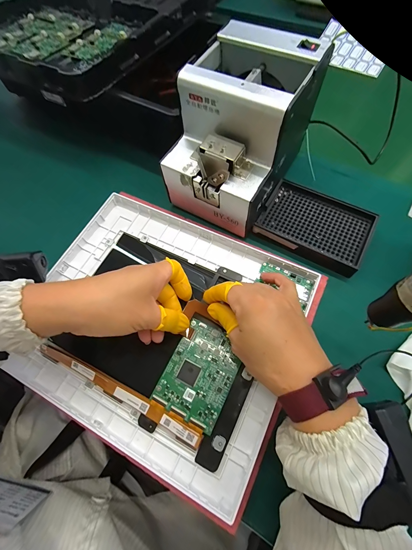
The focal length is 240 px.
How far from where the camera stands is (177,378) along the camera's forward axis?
0.851 ft

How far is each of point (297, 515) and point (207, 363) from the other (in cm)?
13.6

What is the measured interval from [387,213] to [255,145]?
0.711ft

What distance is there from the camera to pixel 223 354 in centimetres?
26.6

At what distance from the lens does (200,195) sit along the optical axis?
0.997 feet

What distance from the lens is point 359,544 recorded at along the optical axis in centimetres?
15.7

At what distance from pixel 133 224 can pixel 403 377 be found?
1.220 feet

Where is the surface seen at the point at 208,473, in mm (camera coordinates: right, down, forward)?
(2, 187, 232)

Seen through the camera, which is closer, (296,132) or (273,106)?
(273,106)

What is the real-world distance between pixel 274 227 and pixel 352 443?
0.793 ft

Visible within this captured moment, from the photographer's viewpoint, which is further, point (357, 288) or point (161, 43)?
point (161, 43)

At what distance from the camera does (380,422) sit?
200 mm

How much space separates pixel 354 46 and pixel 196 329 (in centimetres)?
67.7

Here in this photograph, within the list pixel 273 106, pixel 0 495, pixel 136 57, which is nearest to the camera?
pixel 273 106

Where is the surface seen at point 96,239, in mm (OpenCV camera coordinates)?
(-160, -51, 356)

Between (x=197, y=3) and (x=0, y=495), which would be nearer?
(x=0, y=495)

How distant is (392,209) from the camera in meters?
0.340

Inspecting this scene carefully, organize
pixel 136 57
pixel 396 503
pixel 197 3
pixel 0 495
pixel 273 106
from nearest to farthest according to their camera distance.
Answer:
pixel 396 503
pixel 273 106
pixel 0 495
pixel 136 57
pixel 197 3

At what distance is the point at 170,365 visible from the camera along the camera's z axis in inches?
10.42

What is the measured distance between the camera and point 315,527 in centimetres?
17.4

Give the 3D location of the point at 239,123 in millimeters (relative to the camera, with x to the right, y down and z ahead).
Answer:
(35, -161, 259)

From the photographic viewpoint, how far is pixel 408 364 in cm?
25.8

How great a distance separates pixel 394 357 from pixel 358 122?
575mm
